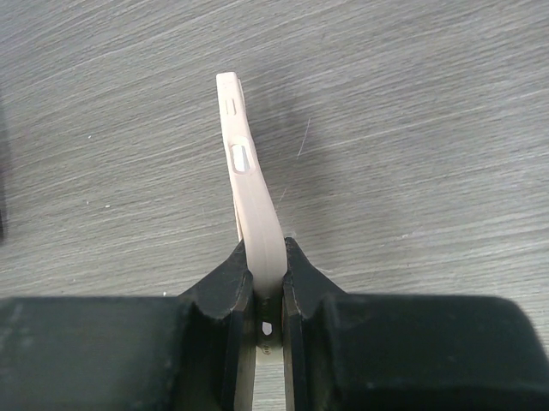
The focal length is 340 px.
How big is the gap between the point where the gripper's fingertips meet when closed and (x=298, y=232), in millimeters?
93

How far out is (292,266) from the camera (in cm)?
10.5

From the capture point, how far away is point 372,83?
0.228 m

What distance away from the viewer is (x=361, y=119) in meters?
0.230

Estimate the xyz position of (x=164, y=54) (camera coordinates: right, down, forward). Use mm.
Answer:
(-91, -123, 272)

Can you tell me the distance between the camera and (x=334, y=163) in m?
0.234

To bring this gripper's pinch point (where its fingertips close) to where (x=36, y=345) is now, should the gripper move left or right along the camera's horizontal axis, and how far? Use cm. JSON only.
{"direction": "left", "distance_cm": 2.0}

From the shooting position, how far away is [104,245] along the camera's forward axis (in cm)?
28.6

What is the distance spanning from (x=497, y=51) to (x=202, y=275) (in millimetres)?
252

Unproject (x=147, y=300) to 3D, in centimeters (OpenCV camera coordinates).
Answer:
(-1.3, 1.0, 3.4)

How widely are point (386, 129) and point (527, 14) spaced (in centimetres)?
10.6

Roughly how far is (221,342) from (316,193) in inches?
7.61

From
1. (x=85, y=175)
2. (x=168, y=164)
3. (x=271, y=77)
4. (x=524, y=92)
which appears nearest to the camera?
(x=524, y=92)

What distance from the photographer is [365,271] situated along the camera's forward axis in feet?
0.748

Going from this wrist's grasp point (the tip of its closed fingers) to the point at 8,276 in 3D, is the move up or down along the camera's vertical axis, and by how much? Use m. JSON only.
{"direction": "down", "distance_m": 0.049}

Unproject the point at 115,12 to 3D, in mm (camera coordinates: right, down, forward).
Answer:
(-138, -166, 286)

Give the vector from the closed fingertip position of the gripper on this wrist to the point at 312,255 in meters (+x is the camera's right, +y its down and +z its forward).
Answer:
(0.029, 0.018, 0.088)

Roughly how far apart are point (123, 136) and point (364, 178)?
0.201 meters

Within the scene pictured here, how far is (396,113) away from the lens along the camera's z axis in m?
0.224

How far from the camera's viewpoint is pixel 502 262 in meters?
0.206

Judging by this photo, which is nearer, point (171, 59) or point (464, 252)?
point (464, 252)

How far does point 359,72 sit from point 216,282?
19.4cm

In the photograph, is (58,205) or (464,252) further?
(58,205)

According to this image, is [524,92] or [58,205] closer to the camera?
[524,92]

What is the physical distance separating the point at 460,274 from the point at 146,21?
30.6cm

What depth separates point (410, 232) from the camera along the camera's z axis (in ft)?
0.724

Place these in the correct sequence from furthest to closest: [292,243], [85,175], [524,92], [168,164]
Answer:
[85,175] > [168,164] > [524,92] > [292,243]
